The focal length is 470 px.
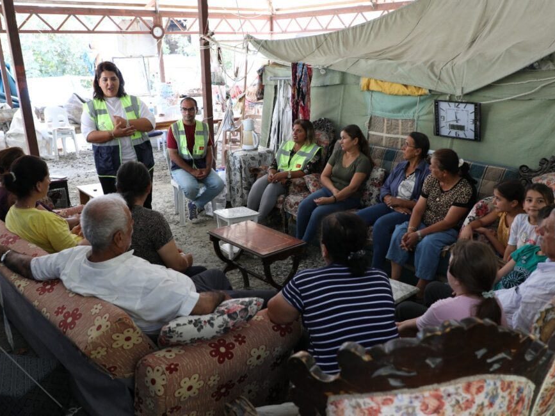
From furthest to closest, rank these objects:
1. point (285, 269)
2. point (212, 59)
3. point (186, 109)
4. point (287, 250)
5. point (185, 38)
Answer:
point (185, 38) > point (212, 59) > point (186, 109) > point (285, 269) > point (287, 250)

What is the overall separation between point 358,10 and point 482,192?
6.56 m

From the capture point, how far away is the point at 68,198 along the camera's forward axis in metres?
4.63

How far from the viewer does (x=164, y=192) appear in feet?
19.6

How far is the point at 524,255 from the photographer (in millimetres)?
2429

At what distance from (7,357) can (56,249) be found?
23.6 inches

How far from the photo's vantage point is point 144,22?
964 centimetres

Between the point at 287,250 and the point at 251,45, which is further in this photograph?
the point at 251,45

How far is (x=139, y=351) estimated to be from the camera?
1597 mm

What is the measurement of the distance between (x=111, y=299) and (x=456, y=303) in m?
1.25

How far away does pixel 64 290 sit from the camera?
5.90ft

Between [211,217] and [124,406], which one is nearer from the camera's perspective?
[124,406]

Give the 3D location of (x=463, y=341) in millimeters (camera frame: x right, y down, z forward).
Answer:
(439, 315, 1090)

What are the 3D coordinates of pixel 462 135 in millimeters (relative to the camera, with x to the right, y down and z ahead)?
(1474, -578, 3676)

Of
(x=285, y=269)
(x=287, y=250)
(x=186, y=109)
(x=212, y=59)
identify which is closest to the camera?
(x=287, y=250)

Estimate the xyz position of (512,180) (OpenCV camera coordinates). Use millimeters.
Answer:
(1441, -167, 2822)

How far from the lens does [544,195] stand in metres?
2.47

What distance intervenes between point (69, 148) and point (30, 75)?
7258 millimetres

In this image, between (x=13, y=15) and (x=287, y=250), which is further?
(x=13, y=15)

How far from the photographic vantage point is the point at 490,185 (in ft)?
10.8

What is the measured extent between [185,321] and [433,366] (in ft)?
2.81

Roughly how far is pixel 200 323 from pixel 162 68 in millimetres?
10408

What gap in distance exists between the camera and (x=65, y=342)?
6.37 feet
